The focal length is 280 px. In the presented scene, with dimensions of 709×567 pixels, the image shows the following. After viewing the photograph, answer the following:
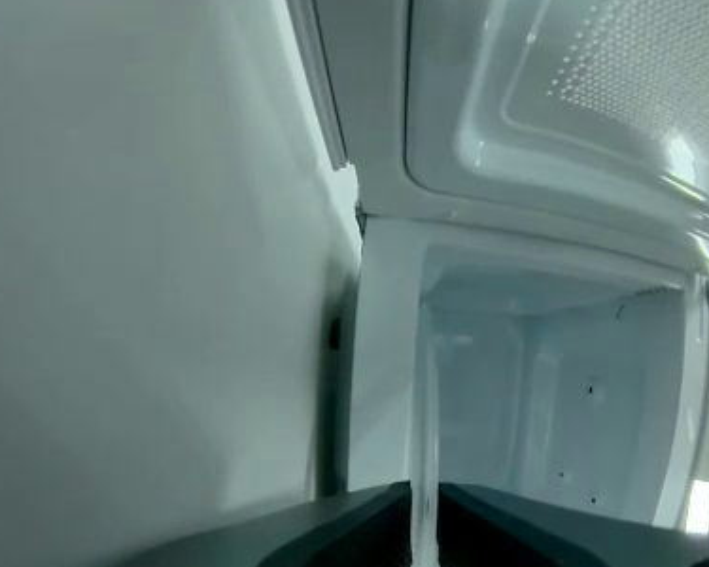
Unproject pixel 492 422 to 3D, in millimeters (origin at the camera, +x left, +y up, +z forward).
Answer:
(-185, -190, 328)

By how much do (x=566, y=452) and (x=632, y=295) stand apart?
0.202 metres

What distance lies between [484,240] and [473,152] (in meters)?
0.054

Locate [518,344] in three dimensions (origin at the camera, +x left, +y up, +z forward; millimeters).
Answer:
(-227, -81, 346)

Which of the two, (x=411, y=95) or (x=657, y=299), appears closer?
(x=411, y=95)

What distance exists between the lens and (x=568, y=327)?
0.252 metres

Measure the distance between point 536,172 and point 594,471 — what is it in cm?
27.9

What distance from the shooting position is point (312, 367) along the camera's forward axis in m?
0.133

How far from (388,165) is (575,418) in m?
0.314

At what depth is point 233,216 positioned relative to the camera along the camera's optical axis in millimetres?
74

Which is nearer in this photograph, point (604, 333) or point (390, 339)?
point (390, 339)

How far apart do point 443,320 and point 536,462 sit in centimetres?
23.3

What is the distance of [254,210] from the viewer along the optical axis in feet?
0.272

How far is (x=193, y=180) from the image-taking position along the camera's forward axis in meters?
0.059

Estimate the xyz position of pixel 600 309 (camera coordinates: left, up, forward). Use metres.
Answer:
(-0.216, -0.014, 0.194)

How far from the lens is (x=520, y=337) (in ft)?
1.138

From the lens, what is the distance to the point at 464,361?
355 millimetres

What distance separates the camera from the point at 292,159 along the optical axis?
10.2 cm

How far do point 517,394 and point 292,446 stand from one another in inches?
13.63

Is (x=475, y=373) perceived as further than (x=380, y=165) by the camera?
Yes

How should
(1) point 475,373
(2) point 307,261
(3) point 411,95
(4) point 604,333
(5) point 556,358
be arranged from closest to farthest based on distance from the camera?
1. (3) point 411,95
2. (2) point 307,261
3. (4) point 604,333
4. (5) point 556,358
5. (1) point 475,373

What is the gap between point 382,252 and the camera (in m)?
0.138

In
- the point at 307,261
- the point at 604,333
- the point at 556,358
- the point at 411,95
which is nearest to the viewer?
the point at 411,95
